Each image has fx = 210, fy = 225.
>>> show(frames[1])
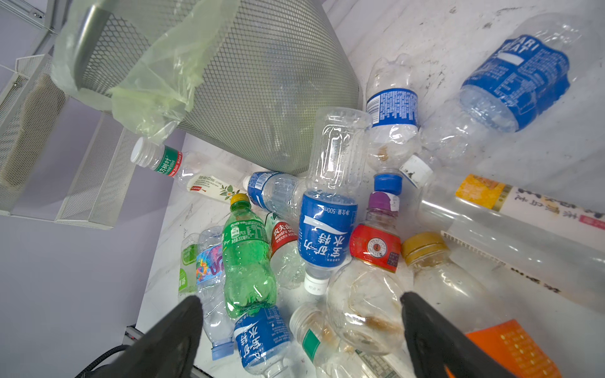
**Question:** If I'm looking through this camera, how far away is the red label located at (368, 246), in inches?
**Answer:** around 8.4 inches

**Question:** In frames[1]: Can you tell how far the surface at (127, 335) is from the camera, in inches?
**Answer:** around 24.2 inches

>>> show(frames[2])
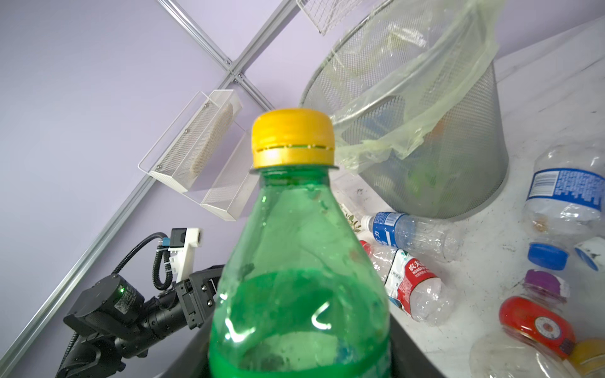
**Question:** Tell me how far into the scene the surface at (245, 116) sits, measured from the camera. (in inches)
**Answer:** around 34.4 inches

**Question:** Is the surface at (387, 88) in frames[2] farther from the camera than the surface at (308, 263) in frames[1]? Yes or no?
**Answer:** no

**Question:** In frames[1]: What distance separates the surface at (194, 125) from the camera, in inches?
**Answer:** around 8.9 inches

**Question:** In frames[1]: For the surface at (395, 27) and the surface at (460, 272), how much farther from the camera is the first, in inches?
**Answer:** around 6.2 inches

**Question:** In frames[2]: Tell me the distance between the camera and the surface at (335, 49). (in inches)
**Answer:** around 15.7 inches

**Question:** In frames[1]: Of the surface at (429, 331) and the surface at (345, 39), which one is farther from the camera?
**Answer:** the surface at (345, 39)

